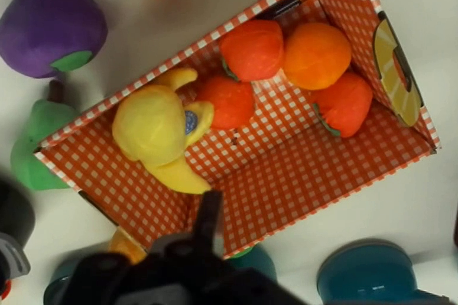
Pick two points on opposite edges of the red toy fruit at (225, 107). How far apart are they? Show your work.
Actual size ≈ 4.6 cm
Edge pixels: (224, 75), (226, 129)
Size in the image = √((226 − 224)² + (129 − 75)²) = 54 px
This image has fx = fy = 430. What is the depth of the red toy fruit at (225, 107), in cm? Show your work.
Distance = focal length × actual size ÷ size in the image = 430 × 4.6 ÷ 54 = 36.6 cm
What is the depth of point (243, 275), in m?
0.097
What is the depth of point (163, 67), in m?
0.294
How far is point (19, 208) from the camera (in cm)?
43.4
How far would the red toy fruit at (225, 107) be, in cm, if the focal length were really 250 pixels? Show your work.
Distance = focal length × actual size ÷ size in the image = 250 × 4.6 ÷ 54 = 21.3 cm
